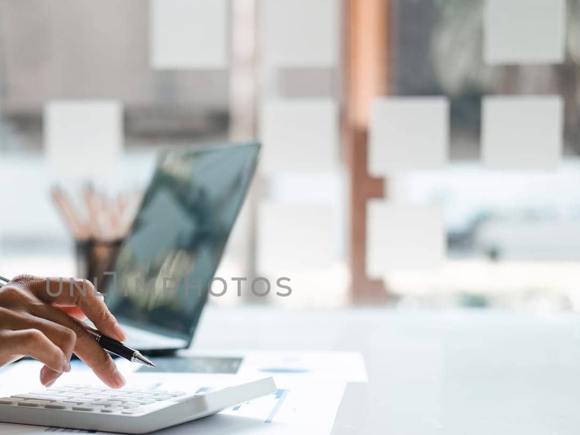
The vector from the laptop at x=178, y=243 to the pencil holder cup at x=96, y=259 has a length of 244 millimeters.
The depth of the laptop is 1133 millimeters.
